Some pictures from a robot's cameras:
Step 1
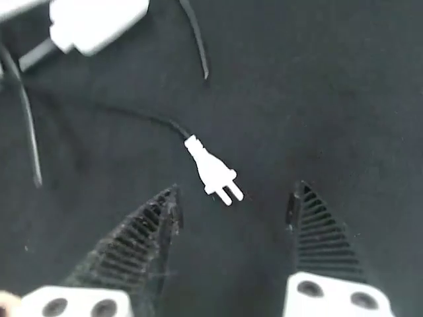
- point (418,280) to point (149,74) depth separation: 8.6 centimetres.
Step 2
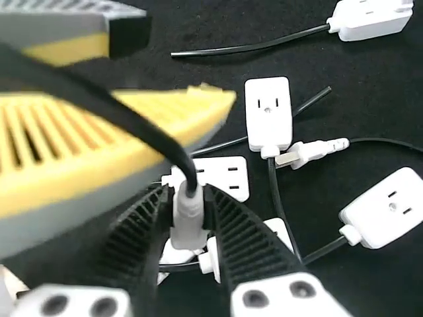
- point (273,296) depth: 7.5 centimetres.
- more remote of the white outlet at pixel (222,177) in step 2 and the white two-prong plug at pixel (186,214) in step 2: The white outlet.
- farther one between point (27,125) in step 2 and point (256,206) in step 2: Point (256,206) in step 2.
